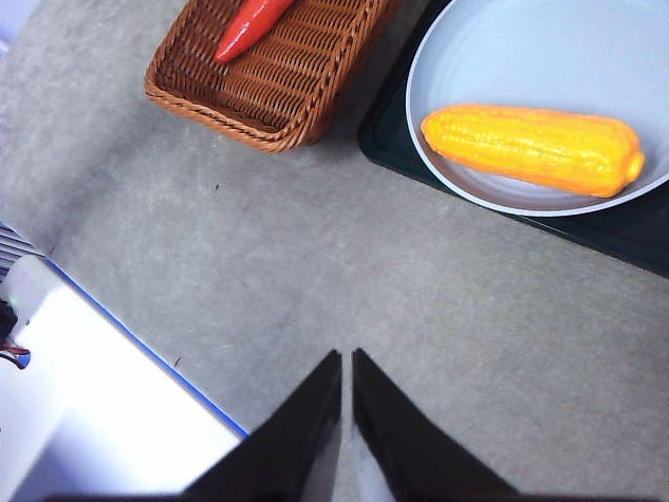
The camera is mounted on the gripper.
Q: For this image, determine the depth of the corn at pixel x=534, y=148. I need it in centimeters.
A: 27.8 centimeters
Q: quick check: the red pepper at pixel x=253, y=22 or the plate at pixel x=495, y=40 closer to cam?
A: The plate
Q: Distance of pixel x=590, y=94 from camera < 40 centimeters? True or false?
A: True
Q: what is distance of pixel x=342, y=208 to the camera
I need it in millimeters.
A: 378 millimeters
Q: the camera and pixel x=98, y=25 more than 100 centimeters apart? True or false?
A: False
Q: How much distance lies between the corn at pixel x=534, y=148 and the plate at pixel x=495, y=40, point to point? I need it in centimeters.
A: 12.2 centimeters
